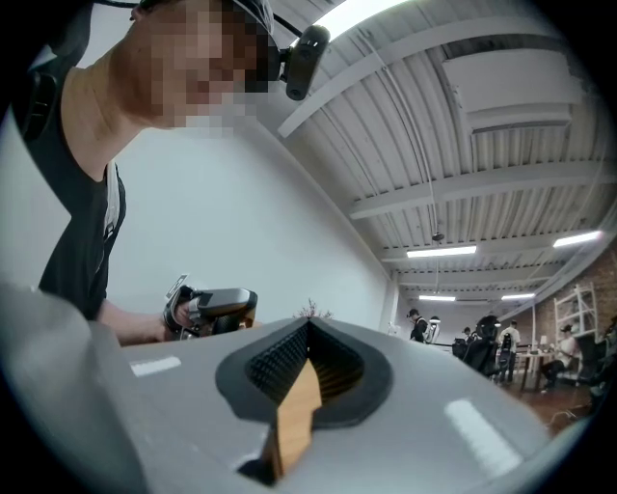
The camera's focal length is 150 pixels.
- What's the distance to the surface at (282, 301) from the camera position?
- 1.65 m
- Would you say the surface at (320, 210) or the surface at (264, 203) is farther from the camera?
- the surface at (320, 210)
- is the surface at (397, 314) closer than 2 m to the camera
- nope
- Which is at less depth: the surface at (264, 228) or the surface at (359, 190)?
- the surface at (264, 228)
- Need depth of the surface at (405, 299) from the camera.
- 4.52 m
- How far off is the surface at (282, 301) from the surface at (397, 314)?
- 4.29 m
